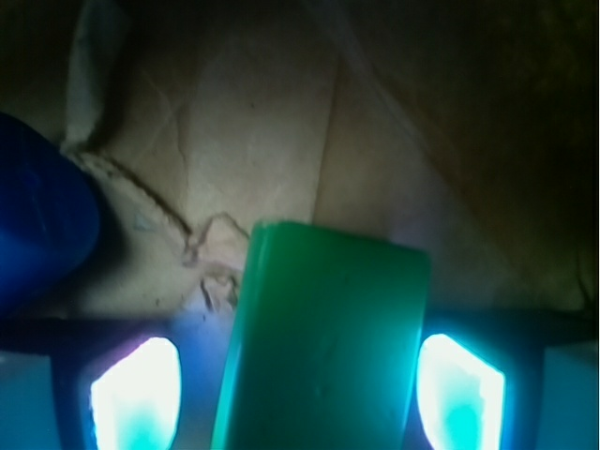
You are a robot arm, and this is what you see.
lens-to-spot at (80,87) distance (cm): 5.2
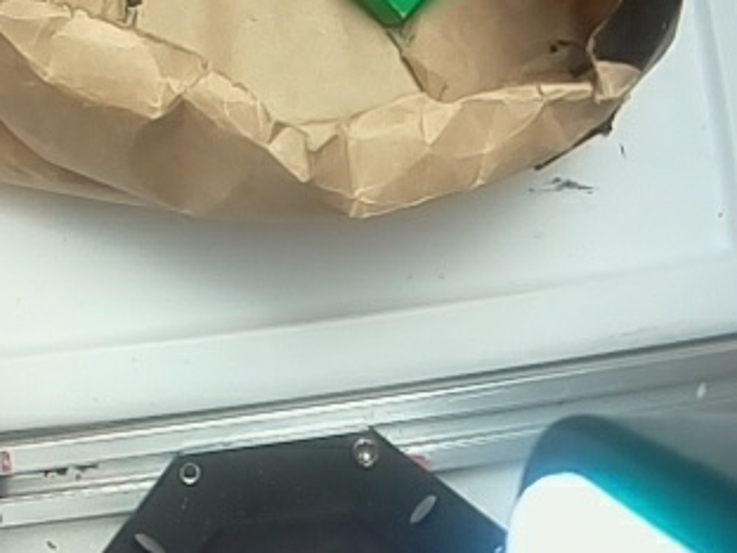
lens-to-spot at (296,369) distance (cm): 28.6
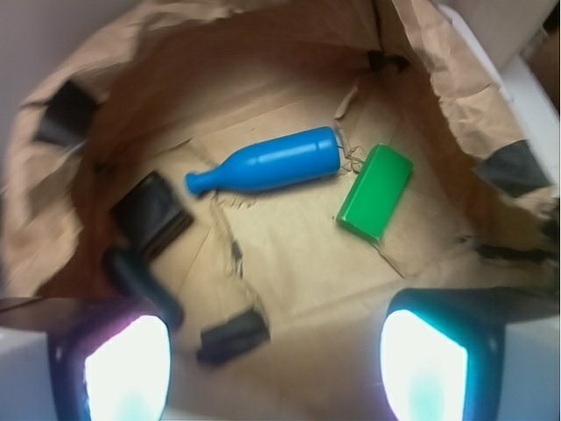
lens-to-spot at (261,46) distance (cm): 20.6
